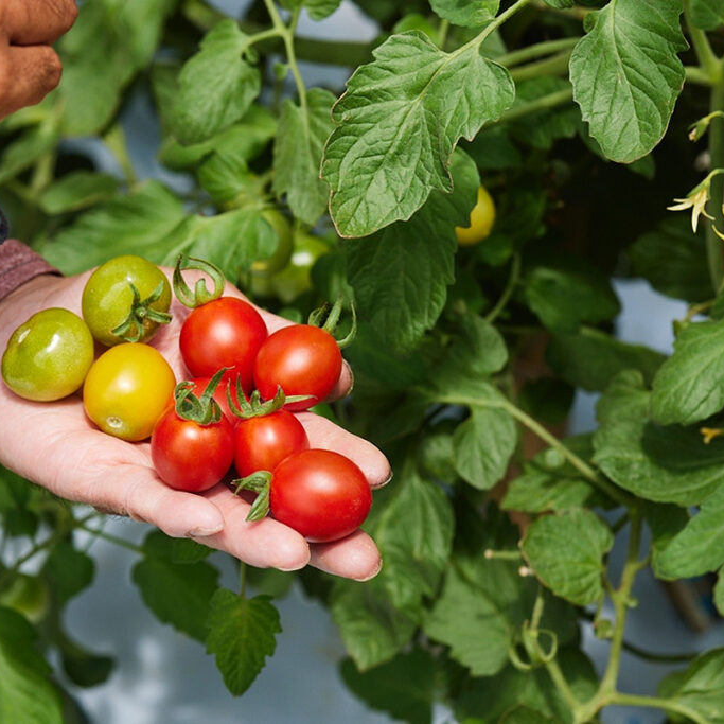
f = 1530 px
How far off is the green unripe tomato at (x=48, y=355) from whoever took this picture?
55.9 centimeters.
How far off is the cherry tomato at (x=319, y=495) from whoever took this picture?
51.0 centimeters.
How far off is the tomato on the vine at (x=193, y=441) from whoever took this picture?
51.9 centimeters.
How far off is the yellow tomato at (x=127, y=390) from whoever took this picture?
54.8 centimeters.
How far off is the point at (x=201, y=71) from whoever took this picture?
60.5 centimeters.
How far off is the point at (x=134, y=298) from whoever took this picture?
56.0 centimeters.
